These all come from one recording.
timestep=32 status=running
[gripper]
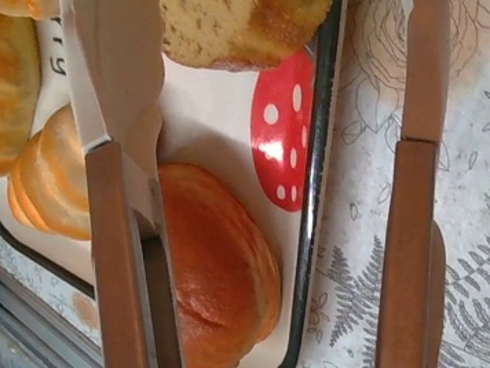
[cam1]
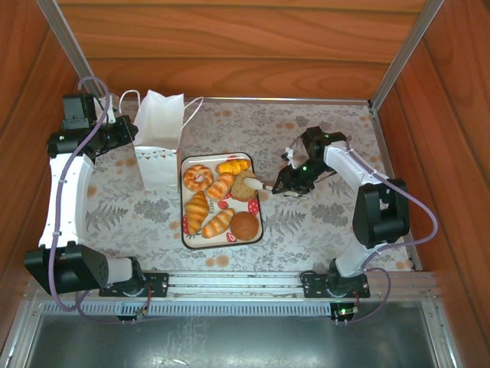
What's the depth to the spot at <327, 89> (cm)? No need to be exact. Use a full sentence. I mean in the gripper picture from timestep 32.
The spot at <327, 89> has a depth from the camera of 17 cm.
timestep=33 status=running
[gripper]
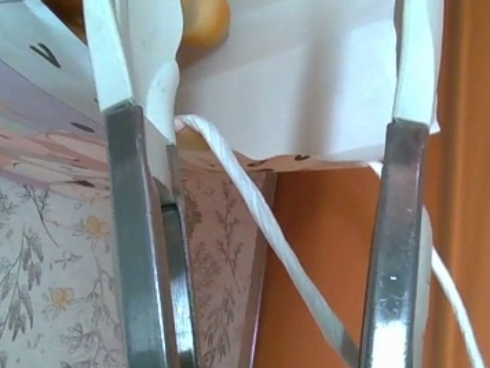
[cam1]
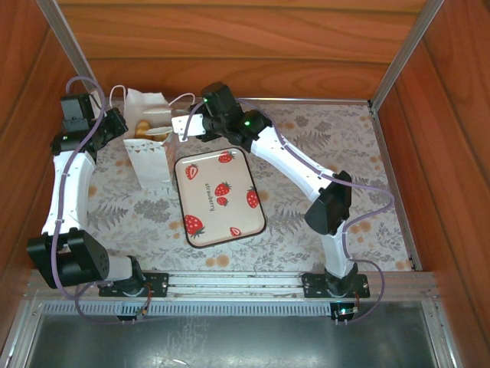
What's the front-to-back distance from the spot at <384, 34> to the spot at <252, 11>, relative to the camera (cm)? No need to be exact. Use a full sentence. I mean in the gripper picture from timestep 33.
Measured from the camera, the spot at <252, 11> sits behind the spot at <384, 34> by 5 cm.
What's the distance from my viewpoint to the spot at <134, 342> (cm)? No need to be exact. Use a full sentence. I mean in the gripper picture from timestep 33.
Relative to the camera, the spot at <134, 342> sits at a depth of 8 cm.
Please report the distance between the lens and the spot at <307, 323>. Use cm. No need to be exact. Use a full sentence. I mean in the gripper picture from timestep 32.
The estimated depth of the spot at <307, 323> from the camera is 21 cm.
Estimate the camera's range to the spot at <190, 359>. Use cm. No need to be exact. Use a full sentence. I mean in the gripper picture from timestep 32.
The estimated depth of the spot at <190, 359> from the camera is 21 cm.
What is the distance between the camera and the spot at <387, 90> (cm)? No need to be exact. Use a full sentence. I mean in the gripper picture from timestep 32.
In camera coordinates, the spot at <387, 90> has a depth of 18 cm.
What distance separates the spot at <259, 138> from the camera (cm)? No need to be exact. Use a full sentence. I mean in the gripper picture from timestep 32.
The z-distance from the camera to the spot at <259, 138> is 21 cm.
